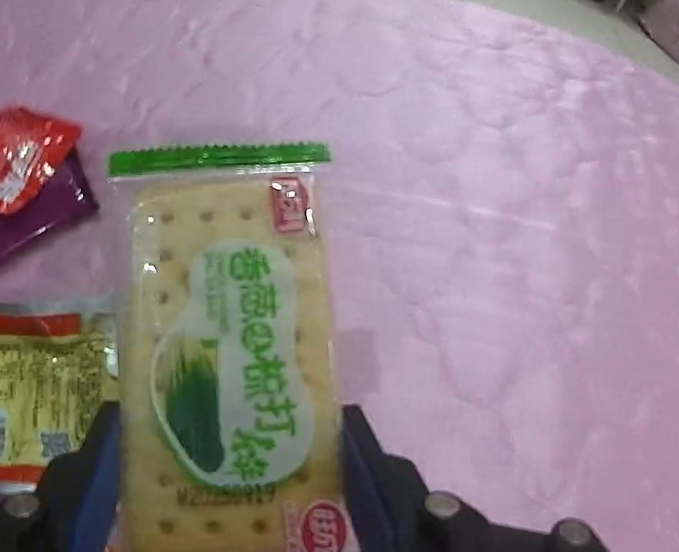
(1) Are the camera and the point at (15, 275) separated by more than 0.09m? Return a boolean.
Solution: True
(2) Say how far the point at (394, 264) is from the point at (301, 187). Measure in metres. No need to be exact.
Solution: Best guess: 0.08m.
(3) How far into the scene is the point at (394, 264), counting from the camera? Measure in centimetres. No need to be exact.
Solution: It's about 20cm away.
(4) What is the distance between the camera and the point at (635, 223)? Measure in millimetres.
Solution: I'd say 230mm.
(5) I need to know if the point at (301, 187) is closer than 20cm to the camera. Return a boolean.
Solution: True
